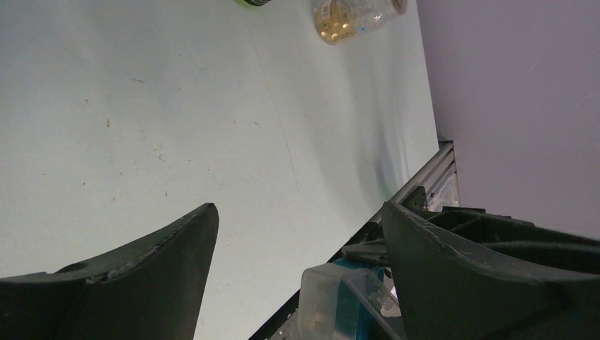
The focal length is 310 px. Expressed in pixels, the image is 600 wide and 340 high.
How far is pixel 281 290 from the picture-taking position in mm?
316

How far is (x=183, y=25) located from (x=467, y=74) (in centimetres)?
60.1

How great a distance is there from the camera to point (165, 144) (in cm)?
23.0

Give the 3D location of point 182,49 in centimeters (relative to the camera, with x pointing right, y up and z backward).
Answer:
(-9.5, 9.5, -24.0)

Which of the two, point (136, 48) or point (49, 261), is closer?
point (49, 261)

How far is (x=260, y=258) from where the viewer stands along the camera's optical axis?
0.971ft

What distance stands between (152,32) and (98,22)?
35mm

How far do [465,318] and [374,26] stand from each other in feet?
1.070

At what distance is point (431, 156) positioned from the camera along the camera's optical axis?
2.046 ft

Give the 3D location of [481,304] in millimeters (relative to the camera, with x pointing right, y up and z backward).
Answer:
(39, -29, -65)

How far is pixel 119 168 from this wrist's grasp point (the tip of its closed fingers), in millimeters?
137

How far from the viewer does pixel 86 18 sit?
0.633 ft

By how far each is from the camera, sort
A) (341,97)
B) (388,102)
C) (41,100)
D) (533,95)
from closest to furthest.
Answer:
(41,100) < (341,97) < (388,102) < (533,95)

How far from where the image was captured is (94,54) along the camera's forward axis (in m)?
0.196

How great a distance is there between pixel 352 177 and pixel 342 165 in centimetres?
2.6

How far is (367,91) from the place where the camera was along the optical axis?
1.459 feet

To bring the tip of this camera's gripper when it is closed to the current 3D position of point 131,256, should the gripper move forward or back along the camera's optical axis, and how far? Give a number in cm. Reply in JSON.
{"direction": "back", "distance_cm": 6.7}

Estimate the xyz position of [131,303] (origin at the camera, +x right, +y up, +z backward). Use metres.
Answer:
(-0.043, -0.033, -0.075)

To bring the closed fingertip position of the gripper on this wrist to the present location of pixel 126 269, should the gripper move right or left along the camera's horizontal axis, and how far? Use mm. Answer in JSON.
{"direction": "left", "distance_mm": 41}

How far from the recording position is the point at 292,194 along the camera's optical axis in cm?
33.0

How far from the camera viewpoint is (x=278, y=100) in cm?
31.5

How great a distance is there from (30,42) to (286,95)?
204mm

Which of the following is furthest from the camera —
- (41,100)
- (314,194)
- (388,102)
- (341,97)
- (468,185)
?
(468,185)

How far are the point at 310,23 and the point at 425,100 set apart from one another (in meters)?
0.346

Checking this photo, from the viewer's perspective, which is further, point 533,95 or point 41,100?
point 533,95

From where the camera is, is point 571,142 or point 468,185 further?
point 468,185

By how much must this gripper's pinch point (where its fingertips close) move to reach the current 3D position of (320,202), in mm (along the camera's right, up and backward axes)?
(24, -20, -216)
